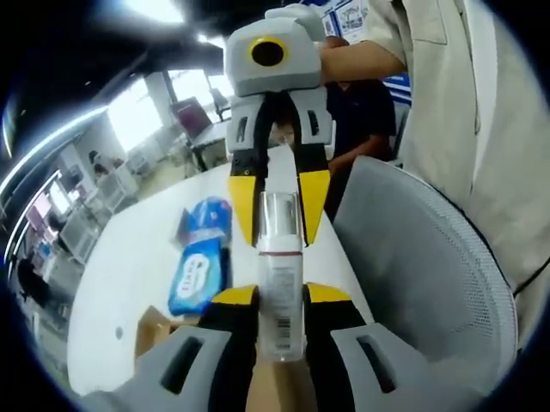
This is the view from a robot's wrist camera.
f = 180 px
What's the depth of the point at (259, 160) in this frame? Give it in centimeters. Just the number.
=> 13.0
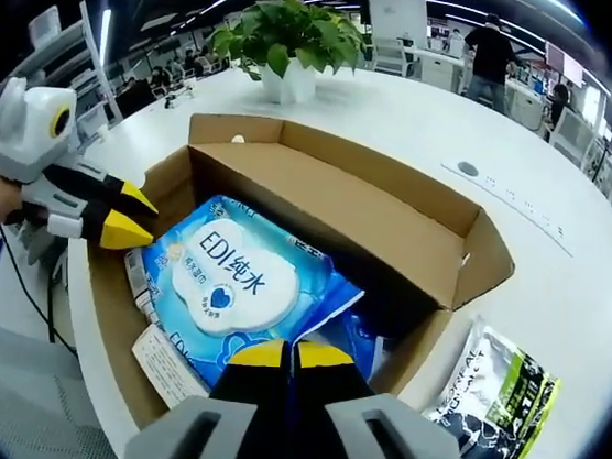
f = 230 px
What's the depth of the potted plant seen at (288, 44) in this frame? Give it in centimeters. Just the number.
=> 38.5
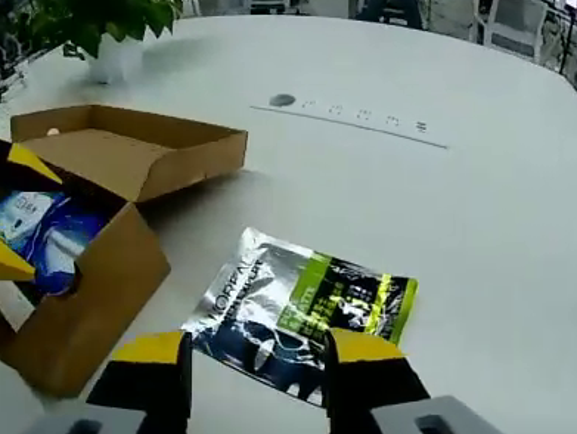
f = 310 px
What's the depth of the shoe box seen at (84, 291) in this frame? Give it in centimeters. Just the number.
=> 17.5
